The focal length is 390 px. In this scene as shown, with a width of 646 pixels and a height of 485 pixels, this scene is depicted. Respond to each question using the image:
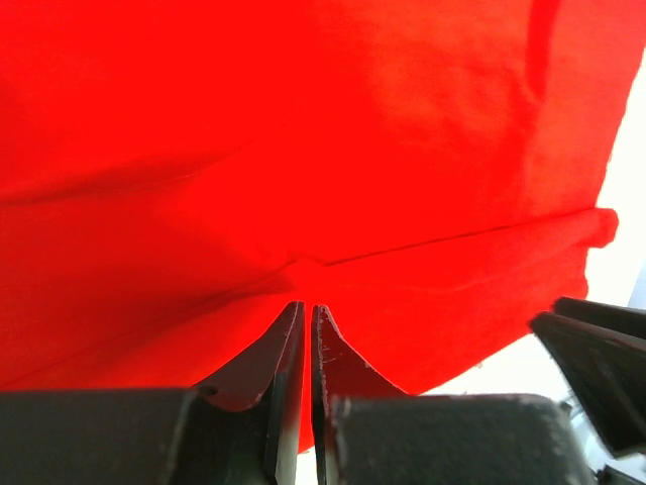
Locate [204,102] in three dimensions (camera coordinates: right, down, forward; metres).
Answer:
(-0.043, -0.049, 0.134)

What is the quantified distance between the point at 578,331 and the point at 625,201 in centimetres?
29.4

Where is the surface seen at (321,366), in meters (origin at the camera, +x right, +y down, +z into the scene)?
(-0.002, 0.027, 0.087)

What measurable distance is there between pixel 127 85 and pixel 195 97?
0.021 meters

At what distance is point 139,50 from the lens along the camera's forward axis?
118mm

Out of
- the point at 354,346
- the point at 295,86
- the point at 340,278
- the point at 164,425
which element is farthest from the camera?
the point at 354,346

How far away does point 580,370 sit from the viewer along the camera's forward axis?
22.1cm

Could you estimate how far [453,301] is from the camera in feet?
0.877

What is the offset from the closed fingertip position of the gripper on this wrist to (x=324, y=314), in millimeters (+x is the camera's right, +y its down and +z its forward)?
(7, -2, -20)

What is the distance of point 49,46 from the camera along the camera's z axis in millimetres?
106

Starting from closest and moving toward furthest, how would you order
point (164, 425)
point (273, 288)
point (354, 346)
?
point (164, 425)
point (273, 288)
point (354, 346)

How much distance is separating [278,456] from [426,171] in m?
0.181

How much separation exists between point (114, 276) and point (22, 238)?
0.028 meters

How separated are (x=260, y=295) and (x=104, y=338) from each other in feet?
0.201

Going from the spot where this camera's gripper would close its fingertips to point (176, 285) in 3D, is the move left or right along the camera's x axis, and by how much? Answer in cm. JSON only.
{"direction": "left", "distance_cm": 4.9}

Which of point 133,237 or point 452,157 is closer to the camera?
point 133,237

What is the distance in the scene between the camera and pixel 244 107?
143 millimetres

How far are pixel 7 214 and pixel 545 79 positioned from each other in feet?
0.964

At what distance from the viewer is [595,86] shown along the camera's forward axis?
11.88 inches

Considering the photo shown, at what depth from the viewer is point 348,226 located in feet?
0.628

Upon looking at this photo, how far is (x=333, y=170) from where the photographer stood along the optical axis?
176 mm

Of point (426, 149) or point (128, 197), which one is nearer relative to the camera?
point (128, 197)

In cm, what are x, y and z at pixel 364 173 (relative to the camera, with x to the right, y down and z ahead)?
(1.7, -3.4, 18.7)

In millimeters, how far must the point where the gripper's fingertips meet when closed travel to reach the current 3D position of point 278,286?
32

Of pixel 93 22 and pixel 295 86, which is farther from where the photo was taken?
pixel 295 86

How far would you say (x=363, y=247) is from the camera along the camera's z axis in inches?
7.94

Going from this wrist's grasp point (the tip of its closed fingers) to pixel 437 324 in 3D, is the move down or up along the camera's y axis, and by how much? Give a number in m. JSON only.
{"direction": "down", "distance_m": 0.029}
